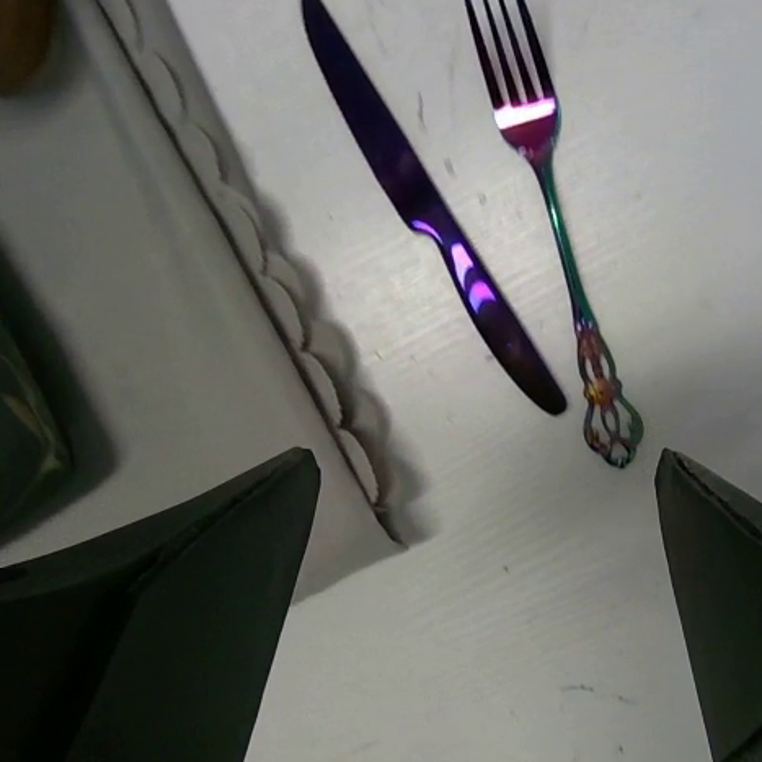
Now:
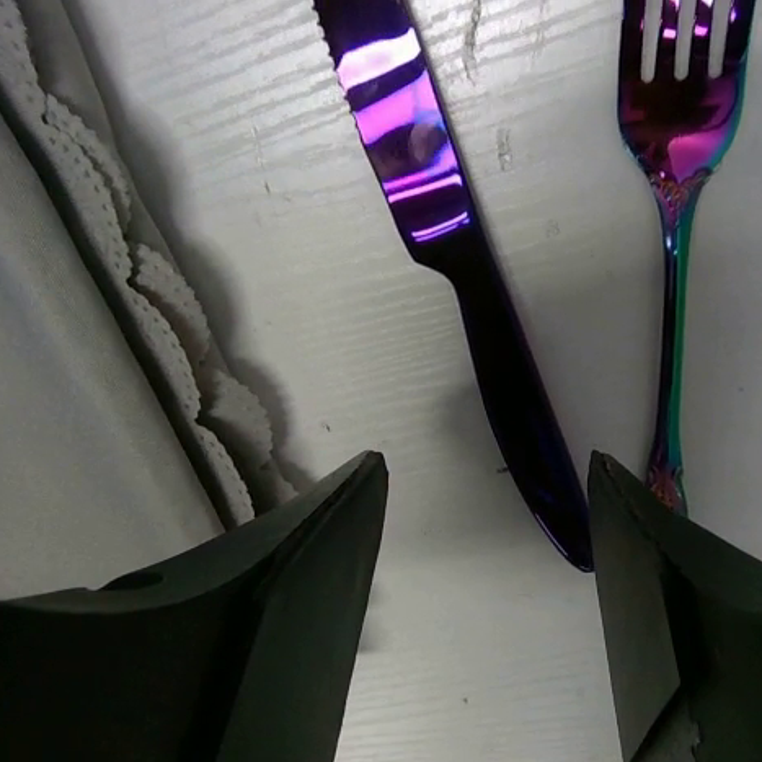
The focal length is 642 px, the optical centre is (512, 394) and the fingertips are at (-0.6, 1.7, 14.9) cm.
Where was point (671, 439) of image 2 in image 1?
[580, 299]
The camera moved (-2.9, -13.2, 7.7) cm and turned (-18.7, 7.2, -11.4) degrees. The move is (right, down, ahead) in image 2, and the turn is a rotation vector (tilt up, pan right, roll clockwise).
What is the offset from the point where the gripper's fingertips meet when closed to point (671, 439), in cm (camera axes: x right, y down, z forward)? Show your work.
Same point in image 1: (580, 299)
Lens distortion: small
With the camera's turn undone = (580, 299) rotated by (18.7, -7.2, 11.4) degrees = (543, 78)
Disparity in y = 78 - 439 = -361 px
Pixels from centre = 78 - 394 = -316 px
Depth = (focal length × move down - pixels from centre × move ahead) / disparity = (642 × (-13.2) - (-316) × 7.7) / (-361) = (-8474.4 - (-2433.2)) / (-361) = -6041.2 / (-361) = 16.7 cm
Right of the camera = (x - centre x) × depth / focal length = (671 - 512) × 16.7 / 642 = 4.1 cm
Down from the camera = (y - centre y) × depth / focal length = (439 - 394) × 16.7 / 642 = 1.2 cm
Offset = (right, down, depth) - fingertips = (4.1, 1.2, 16.7) - (-0.6, 1.7, 14.9) = (4.7, -0.5, 1.8) cm
If I closed now, would that point be between the fingertips? no
